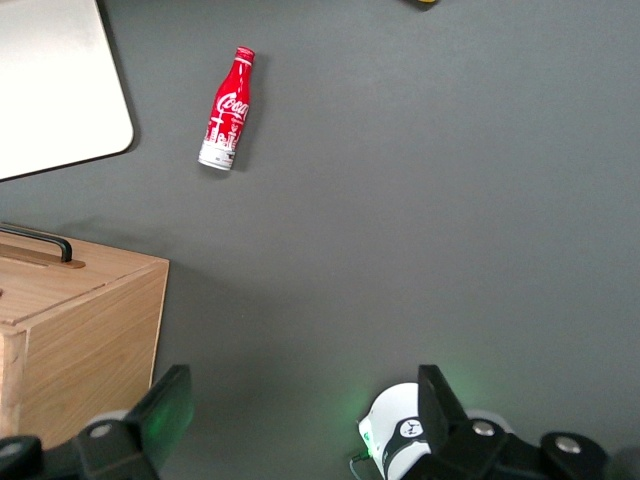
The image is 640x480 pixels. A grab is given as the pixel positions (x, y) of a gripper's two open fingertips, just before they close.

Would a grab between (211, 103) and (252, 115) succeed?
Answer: Yes

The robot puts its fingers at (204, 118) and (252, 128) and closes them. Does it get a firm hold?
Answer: Yes

